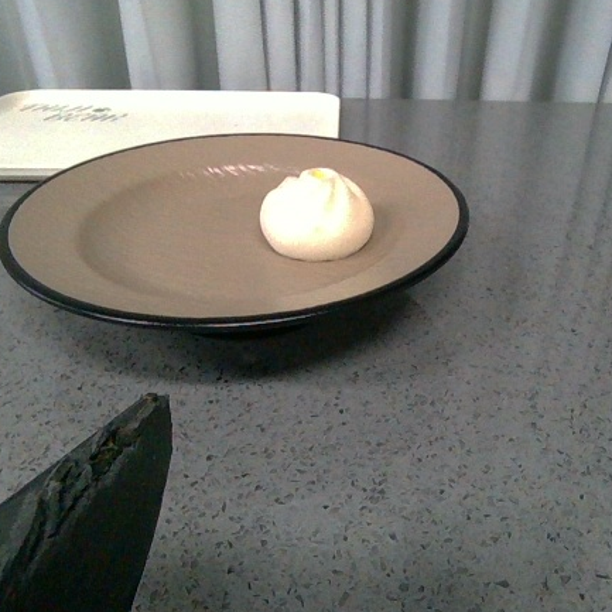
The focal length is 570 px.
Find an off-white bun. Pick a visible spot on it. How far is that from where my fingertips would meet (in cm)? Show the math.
Where the fingertips would meet: pixel (384, 411), depth ≈ 10.0 cm
Off-white bun: pixel (317, 218), depth ≈ 26.8 cm
Forward = object depth - fingertip depth = 26.8 - 10.0 = 16.8 cm
Right of the fingertips ≈ -1.9 cm
Down from the fingertips ≈ -5.4 cm
Distance = √(forward² + right² + down²) = √(16.8² + (-1.9)² + (-5.4)²) = 17.7 cm
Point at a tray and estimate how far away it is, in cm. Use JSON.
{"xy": [34, 133], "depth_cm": 54.4}
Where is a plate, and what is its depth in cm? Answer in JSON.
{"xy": [140, 235], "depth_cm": 29.9}
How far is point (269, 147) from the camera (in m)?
0.368
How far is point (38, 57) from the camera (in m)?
0.690
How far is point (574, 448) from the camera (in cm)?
20.4
